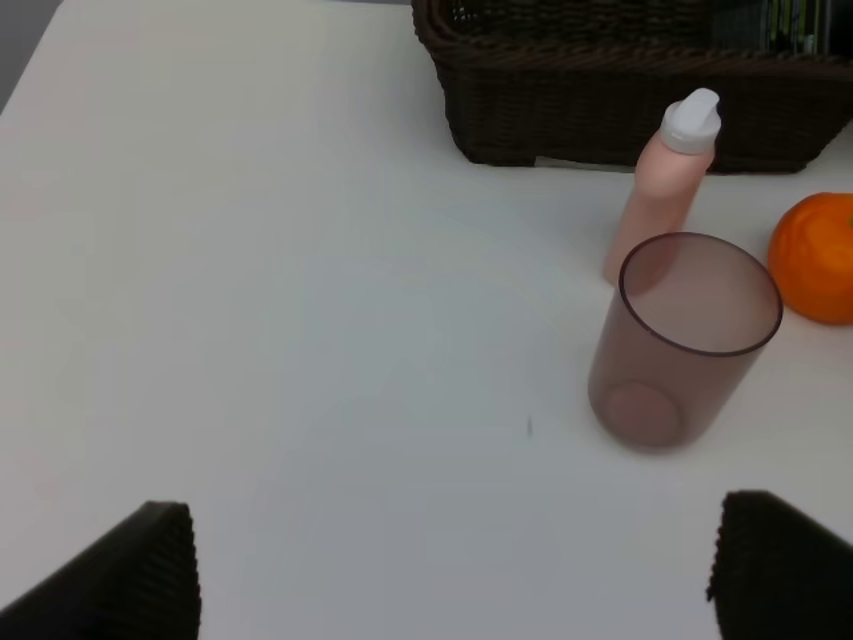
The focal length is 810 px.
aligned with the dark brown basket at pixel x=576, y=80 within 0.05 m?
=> No.
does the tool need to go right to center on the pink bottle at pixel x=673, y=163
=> Yes.
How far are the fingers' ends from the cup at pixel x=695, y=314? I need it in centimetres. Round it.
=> 28
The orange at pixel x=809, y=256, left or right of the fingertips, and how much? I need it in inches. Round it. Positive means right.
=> +8
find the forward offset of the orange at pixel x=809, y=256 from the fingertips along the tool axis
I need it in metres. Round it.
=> 0.31
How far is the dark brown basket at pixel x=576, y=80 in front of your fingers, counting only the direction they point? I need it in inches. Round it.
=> 15
